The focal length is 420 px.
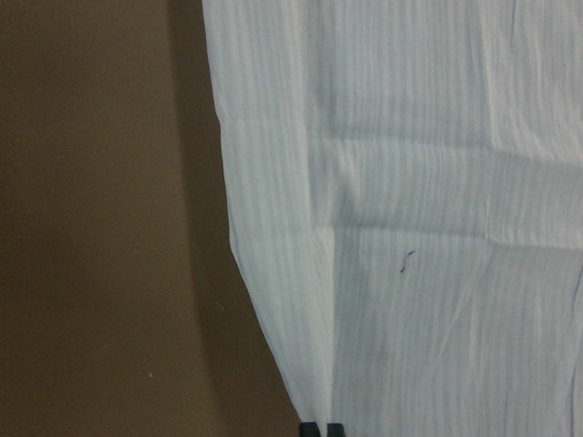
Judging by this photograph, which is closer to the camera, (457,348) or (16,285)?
(16,285)

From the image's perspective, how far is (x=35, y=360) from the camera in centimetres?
17.1

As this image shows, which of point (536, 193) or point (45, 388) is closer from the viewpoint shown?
point (45, 388)

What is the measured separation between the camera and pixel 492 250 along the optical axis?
20.4 centimetres

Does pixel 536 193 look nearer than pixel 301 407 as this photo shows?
No

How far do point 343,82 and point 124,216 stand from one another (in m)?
0.114

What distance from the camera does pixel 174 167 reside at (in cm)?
18.2

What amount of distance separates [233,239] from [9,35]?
0.126m

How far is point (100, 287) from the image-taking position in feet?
0.578

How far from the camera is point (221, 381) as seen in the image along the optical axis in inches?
7.19

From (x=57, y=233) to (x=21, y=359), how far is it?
5.3 cm

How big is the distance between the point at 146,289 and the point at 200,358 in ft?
0.124

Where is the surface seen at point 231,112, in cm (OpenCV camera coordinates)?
(-2.6, -4.7, 18.4)

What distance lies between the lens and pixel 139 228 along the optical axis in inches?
7.06

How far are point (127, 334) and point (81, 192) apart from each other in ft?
0.204

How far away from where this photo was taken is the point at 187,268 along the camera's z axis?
0.596ft

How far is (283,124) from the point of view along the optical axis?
0.186 m

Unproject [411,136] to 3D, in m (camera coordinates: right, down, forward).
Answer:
(0.056, -0.040, 0.199)

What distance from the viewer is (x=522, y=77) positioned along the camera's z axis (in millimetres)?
209

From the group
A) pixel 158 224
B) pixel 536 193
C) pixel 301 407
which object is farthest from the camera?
pixel 536 193

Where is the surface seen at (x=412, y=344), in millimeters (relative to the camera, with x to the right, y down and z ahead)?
(55, 57, 195)

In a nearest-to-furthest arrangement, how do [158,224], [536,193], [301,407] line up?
[301,407]
[158,224]
[536,193]

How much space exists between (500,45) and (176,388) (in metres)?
0.220
